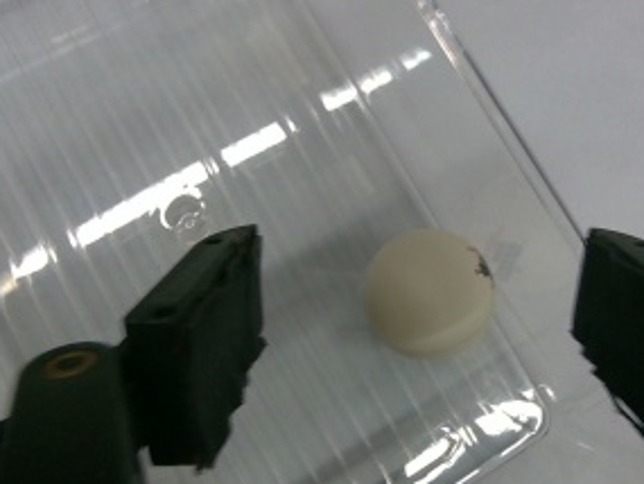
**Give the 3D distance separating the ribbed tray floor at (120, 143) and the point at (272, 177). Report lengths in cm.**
Around 5.4 cm.

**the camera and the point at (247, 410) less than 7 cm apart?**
nope

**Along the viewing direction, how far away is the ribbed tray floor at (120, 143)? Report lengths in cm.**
Roughly 18.0 cm.

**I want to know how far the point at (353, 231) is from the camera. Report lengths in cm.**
That's 17.5 cm.

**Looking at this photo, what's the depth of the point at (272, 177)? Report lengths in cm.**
17.8 cm, roughly.

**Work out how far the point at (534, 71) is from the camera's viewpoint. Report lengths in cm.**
Approximately 18.0 cm.

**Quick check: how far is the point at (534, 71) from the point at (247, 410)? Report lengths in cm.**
~16.3 cm

